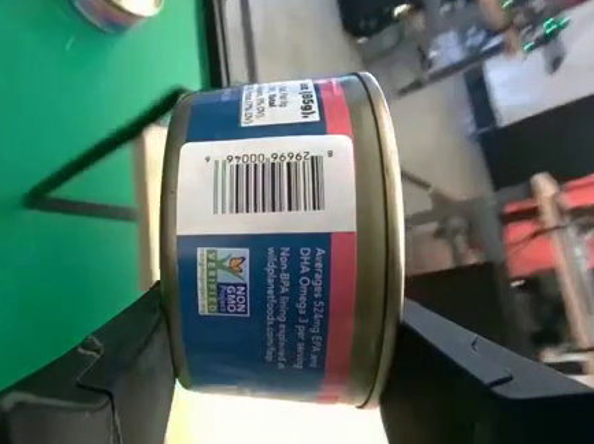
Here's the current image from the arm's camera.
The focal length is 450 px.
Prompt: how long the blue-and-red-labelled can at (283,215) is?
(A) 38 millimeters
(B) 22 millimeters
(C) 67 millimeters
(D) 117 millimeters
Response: (C)

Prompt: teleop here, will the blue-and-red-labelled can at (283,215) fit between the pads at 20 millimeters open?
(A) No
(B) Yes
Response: (A)

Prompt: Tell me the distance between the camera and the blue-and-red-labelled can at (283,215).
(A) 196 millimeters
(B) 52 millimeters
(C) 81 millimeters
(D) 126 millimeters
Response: (C)

